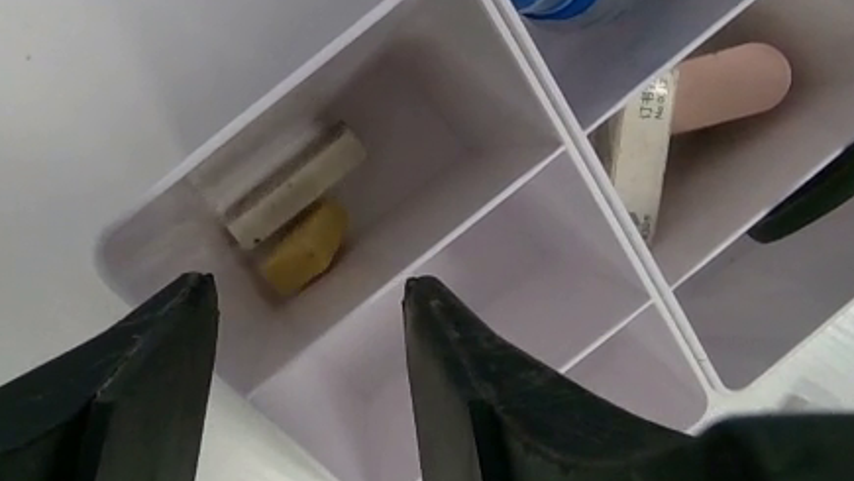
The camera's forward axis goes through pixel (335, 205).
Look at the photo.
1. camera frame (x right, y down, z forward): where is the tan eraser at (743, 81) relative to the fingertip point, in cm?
(13.0, -5.4, 8.3)
